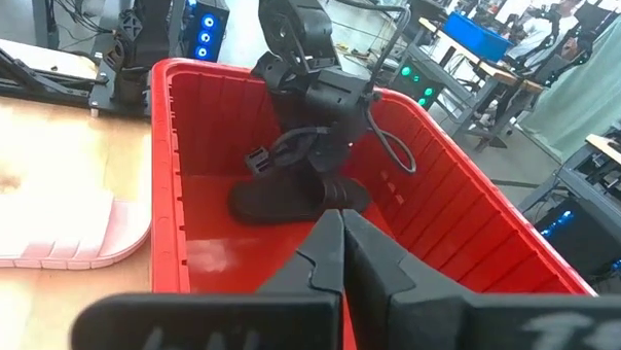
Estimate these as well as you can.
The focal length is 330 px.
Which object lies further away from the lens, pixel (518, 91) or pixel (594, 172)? pixel (518, 91)
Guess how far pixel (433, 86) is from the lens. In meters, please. 3.54
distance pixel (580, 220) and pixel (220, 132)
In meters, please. 3.07
